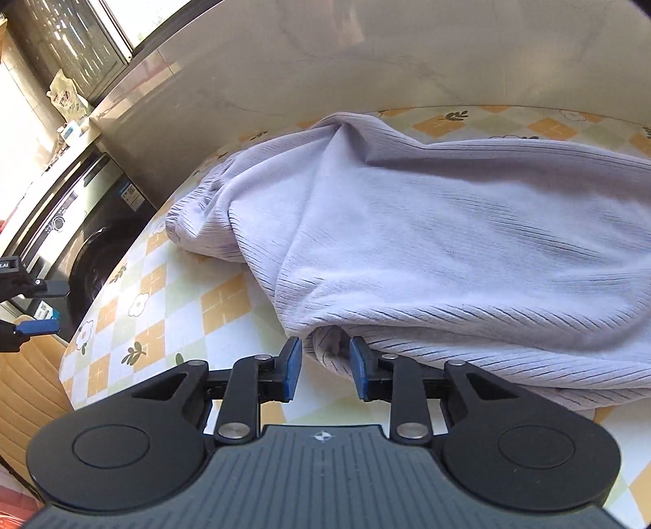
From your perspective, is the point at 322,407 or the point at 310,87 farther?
the point at 310,87

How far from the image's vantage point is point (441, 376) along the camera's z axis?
84mm

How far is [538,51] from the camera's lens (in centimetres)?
23.0

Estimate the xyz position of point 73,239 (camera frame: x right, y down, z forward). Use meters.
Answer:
(-0.710, -0.083, 0.652)

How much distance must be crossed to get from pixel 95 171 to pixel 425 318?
40.93 inches

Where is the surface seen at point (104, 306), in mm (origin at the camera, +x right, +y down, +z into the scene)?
(-323, 56, 367)

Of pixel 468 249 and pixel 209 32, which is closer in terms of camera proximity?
pixel 468 249

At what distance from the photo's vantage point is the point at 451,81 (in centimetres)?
33.6

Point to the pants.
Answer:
[447,228]

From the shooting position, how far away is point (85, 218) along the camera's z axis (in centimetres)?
69.2

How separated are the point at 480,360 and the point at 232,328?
19.0 cm

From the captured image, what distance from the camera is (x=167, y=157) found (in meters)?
0.742

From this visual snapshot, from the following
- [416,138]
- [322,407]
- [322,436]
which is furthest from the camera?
[416,138]

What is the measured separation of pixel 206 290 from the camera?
0.949 ft

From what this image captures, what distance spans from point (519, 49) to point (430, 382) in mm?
413

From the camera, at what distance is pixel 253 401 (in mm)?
68

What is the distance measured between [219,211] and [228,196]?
0.019m

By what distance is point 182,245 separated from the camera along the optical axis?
0.312 metres
